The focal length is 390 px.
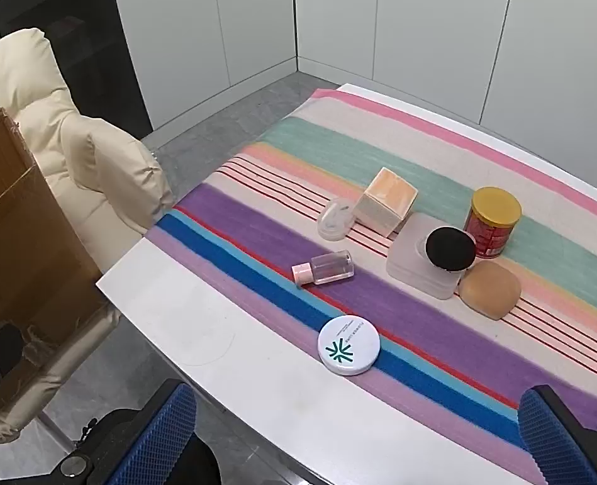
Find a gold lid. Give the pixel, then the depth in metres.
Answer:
(493, 221), 0.357 metres

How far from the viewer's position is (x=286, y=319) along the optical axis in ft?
1.23

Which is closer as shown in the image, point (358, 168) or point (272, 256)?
point (272, 256)

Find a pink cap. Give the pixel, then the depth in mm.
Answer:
[302, 274], 385 mm

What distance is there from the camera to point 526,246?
1.331 feet

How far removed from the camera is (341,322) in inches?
13.85

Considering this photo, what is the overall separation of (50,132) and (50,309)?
0.40m

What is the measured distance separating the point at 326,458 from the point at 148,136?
132.4 cm

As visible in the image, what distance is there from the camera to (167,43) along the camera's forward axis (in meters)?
1.17

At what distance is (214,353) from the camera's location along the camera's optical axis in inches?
14.14

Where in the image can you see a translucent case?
[416, 261]

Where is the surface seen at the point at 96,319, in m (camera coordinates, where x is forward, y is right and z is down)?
(0.469, -0.278, 0.097)

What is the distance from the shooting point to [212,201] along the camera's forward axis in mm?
494

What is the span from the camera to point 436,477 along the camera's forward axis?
0.26 metres

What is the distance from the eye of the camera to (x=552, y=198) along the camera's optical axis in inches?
17.87

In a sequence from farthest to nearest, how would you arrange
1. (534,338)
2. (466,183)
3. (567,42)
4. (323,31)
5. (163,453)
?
1. (323,31)
2. (567,42)
3. (466,183)
4. (534,338)
5. (163,453)

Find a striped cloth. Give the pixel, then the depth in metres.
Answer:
[542,267], 0.384 metres

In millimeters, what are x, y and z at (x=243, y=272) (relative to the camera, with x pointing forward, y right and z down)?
(417, -60, 31)

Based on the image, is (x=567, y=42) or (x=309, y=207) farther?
(x=567, y=42)

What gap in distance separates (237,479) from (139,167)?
599 mm

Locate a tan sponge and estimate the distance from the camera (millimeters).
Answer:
[490, 289], 355 millimeters

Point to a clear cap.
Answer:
[333,220]

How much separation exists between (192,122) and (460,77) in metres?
1.00
